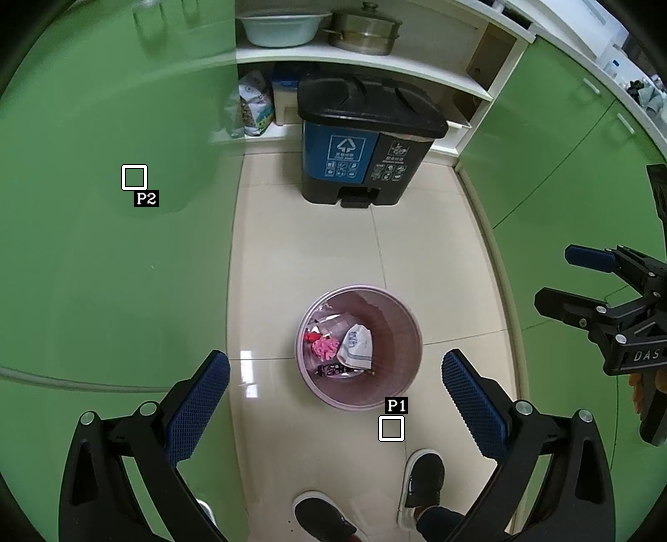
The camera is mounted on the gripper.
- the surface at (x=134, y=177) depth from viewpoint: 8 inches.
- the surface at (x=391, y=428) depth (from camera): 24 inches.
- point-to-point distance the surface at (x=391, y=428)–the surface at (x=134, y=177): 30 inches.
